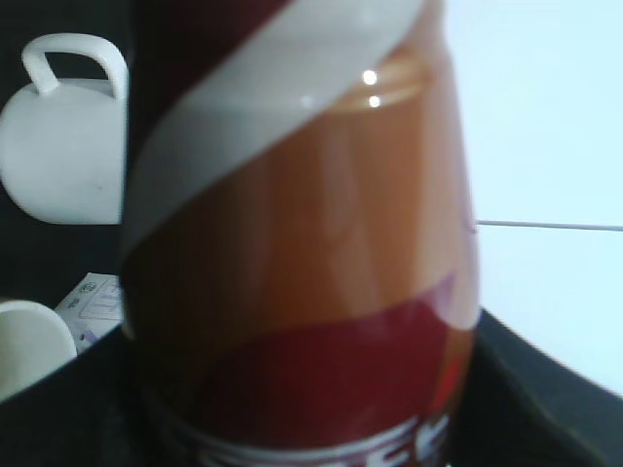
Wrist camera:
- Is the surface at <605, 318> more than 5 inches from where the picture was taken?
- yes
- I need to know: is the surface at <74, 298> over 20 inches from the camera?
- no
- How far is the surface at <49, 263> from me, looking through this camera?
- roughly 9.9 inches
- Between the surface at <605, 318> and the surface at <13, 290>, what's the distance?
- roughly 12.4 inches
- The surface at <49, 263> is how far from the surface at <74, 298>?
- roughly 0.9 inches
- Let me know the depth of the surface at <13, 290>.
- roughly 9.1 inches
- Checking: how far is the surface at <90, 308> from my camera right now?
- roughly 9.8 inches
